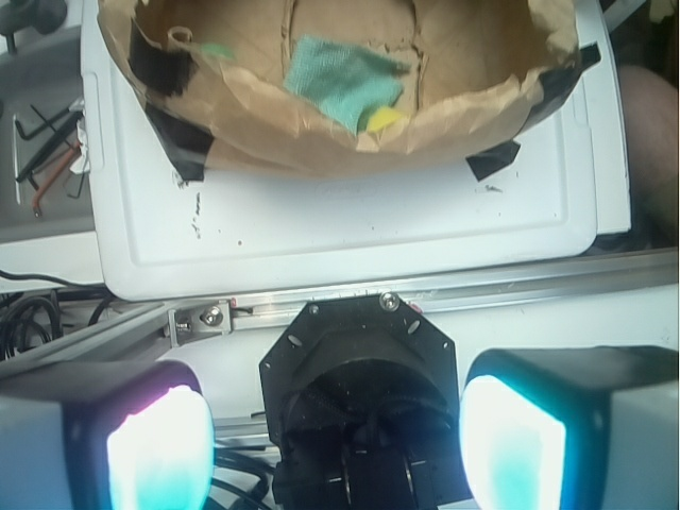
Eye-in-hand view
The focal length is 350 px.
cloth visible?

yep

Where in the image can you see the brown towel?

can't see any brown towel

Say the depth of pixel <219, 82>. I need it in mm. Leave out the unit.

162

